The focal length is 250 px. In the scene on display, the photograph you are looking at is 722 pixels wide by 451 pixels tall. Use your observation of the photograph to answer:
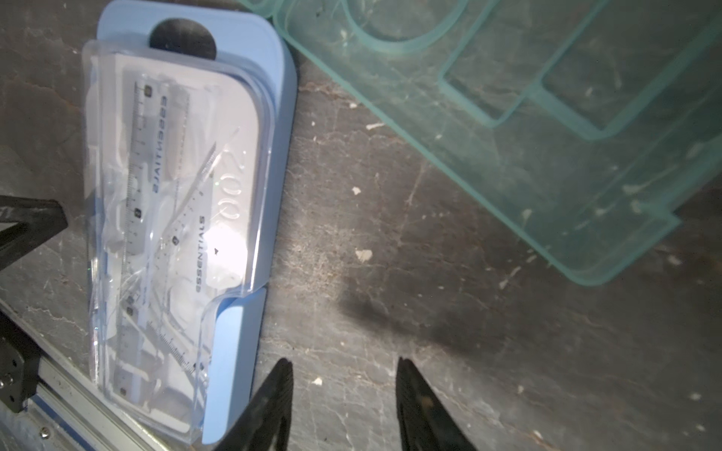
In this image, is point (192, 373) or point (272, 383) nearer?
point (272, 383)

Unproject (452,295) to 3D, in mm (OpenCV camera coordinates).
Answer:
(45, 28, 108)

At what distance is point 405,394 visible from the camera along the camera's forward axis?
8.1cm

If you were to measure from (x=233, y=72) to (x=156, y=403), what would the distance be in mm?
172

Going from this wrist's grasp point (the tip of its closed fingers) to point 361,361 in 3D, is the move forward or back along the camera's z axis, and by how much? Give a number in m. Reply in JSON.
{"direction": "forward", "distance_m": 0.031}

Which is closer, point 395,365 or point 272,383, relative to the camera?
point 272,383

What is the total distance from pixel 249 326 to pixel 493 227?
0.388 feet

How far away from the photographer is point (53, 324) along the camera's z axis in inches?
7.74

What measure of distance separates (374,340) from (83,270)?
0.204 meters

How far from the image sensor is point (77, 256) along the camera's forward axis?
17.4 centimetres

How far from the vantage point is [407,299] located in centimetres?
11.4

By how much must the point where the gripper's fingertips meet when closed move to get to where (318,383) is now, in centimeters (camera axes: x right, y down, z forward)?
(-1.6, 2.8, 4.1)

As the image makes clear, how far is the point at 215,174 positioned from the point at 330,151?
1.95 inches

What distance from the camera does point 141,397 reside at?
14.6 centimetres

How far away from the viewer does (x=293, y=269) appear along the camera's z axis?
0.128 m

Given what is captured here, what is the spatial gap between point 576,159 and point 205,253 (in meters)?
0.151

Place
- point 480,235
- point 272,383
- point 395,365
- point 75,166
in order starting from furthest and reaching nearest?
point 75,166 > point 395,365 > point 480,235 > point 272,383

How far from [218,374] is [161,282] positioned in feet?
0.171

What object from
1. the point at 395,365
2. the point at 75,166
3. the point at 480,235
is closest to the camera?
the point at 480,235

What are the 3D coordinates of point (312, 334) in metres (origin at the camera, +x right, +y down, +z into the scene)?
(-0.018, 0.053, 0.132)

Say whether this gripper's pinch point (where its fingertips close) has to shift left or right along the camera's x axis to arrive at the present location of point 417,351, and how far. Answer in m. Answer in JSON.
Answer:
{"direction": "right", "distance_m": 0.032}

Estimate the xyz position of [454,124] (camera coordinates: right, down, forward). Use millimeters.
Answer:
(41, -36, 96)

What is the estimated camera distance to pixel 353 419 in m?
0.134

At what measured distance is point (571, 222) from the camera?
9.1 centimetres

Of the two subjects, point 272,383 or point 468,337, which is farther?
point 468,337

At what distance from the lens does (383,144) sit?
0.345ft

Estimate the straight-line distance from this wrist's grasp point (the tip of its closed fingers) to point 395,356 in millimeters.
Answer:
35
